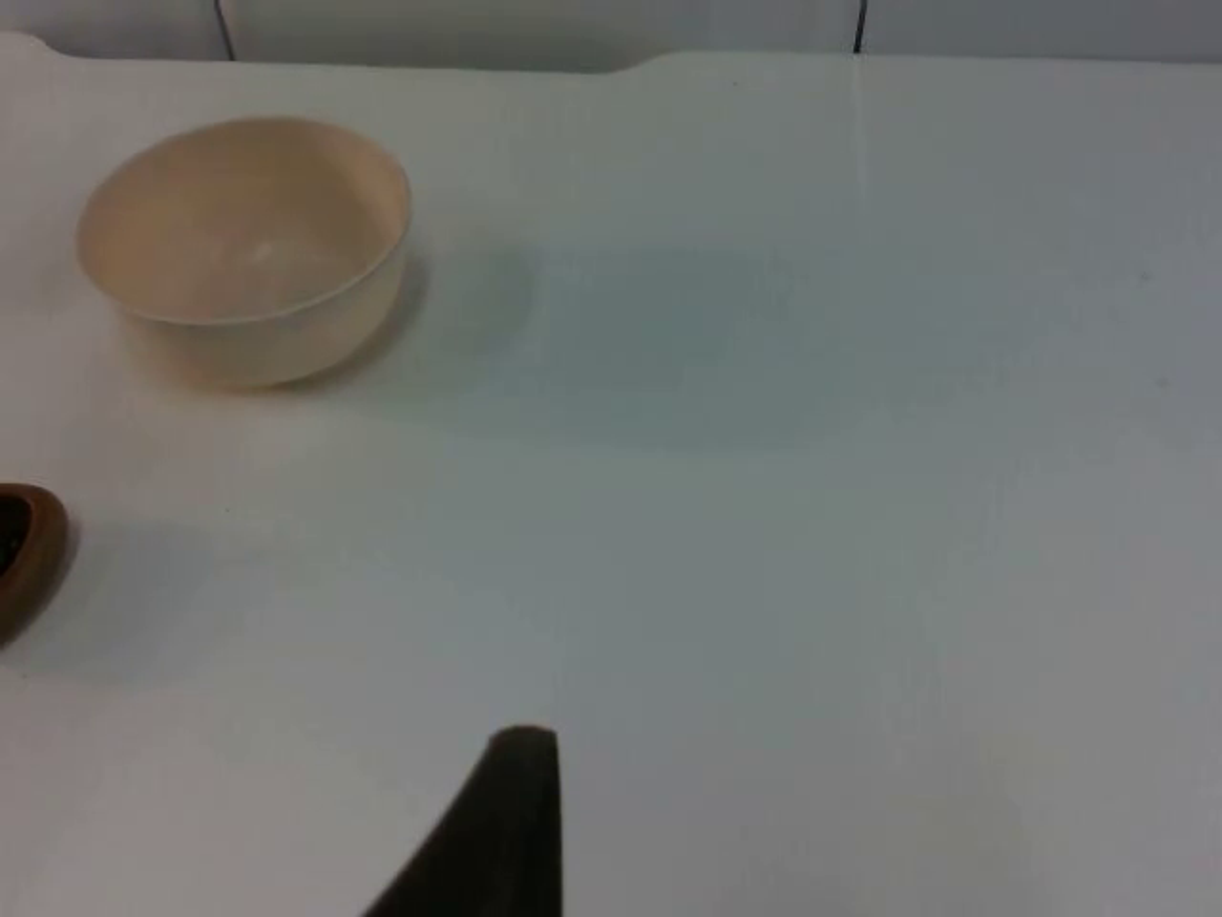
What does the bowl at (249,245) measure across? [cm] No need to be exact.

Just about 14 cm.

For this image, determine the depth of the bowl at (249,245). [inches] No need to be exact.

Looks like 23 in.

